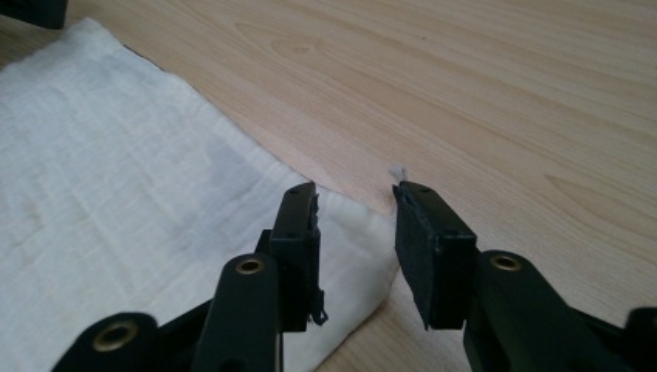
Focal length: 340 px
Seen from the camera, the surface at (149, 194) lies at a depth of 16.8 centimetres.
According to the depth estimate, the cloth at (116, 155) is 18.4 centimetres from the camera.
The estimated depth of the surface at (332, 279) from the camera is 13.6 centimetres.
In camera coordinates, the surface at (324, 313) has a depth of 12.9 centimetres.
